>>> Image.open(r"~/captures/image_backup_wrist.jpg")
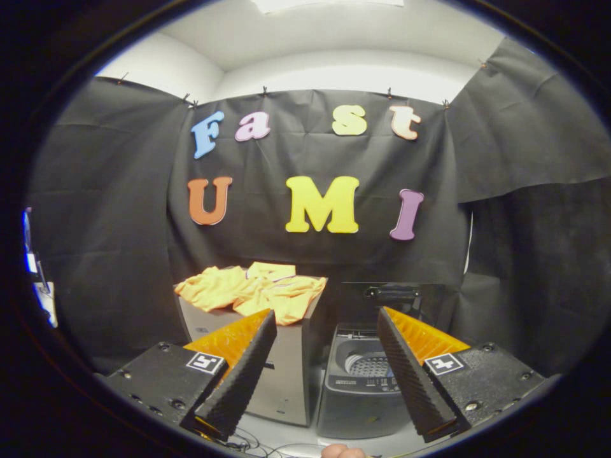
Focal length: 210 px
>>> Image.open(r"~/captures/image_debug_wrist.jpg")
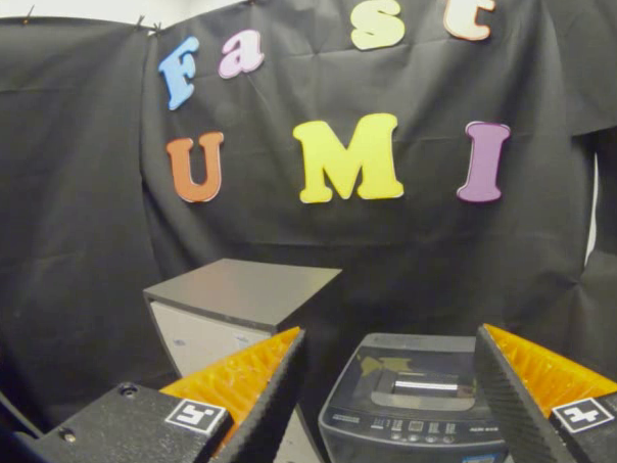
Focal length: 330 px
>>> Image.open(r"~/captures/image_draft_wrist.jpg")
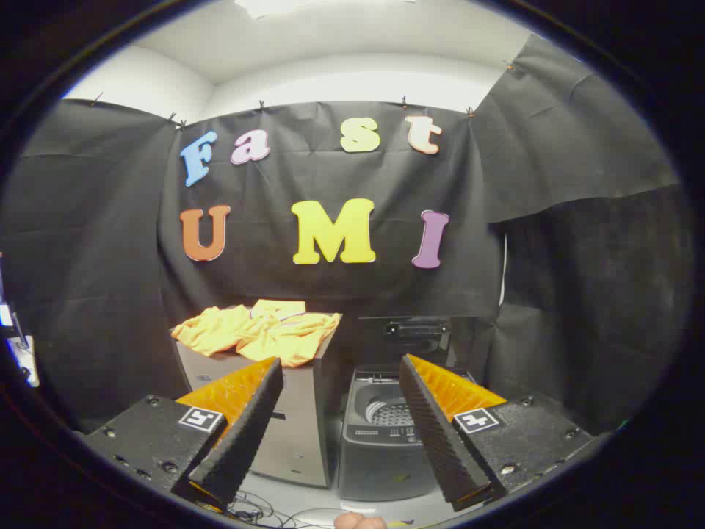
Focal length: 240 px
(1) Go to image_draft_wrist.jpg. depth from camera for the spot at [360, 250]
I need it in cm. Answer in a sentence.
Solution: Its depth is about 100.8 centimetres.
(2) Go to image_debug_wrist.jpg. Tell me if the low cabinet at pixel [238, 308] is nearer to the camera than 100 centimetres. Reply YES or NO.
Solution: YES
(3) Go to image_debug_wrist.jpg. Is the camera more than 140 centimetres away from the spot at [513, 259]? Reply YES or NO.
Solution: NO
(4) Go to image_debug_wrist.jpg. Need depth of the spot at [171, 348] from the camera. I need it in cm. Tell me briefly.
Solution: Close to 72.3 centimetres.
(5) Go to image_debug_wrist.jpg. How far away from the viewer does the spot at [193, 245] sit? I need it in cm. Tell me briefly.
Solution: Close to 136.5 centimetres.
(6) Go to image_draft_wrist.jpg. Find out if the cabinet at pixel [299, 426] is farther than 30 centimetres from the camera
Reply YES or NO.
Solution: YES
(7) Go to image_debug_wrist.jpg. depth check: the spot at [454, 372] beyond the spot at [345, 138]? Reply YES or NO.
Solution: NO
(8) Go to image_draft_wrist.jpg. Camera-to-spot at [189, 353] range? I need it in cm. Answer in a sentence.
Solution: That's 42.2 centimetres.
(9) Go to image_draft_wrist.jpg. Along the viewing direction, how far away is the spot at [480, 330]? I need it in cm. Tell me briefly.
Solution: About 93.5 centimetres.
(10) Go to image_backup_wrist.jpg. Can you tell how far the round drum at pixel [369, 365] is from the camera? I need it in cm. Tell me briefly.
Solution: Depth: 45.6 centimetres.
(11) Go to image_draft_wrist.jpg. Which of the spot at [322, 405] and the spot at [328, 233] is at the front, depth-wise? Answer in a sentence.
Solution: That's the spot at [322, 405].
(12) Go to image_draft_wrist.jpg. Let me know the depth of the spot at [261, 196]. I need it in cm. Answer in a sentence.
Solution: It's 99.1 centimetres away.
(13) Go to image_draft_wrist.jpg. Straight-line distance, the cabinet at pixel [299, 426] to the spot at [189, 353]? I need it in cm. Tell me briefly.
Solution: Around 33.3 centimetres, point to point.
